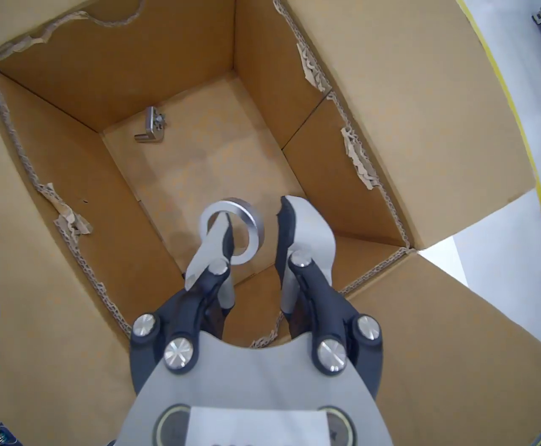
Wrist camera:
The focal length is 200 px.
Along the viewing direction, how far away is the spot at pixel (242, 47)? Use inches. 9.5 inches
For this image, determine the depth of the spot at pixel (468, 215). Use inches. 6.1 inches
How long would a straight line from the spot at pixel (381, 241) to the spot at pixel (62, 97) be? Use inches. 14.3 inches
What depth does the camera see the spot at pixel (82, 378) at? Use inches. 5.1 inches
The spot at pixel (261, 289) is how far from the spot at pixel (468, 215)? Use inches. 8.8 inches
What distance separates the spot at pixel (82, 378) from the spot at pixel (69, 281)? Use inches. 2.8 inches
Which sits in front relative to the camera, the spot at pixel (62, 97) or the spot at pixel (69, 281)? The spot at pixel (69, 281)
